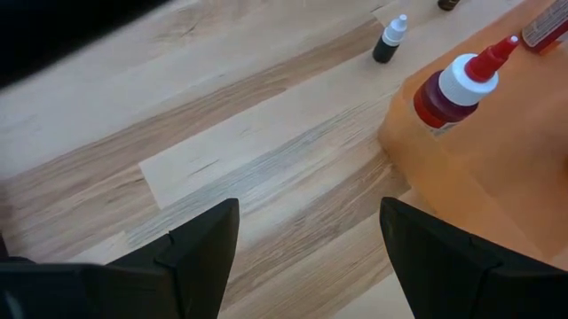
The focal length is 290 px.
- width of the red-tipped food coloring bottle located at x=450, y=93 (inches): 1.1
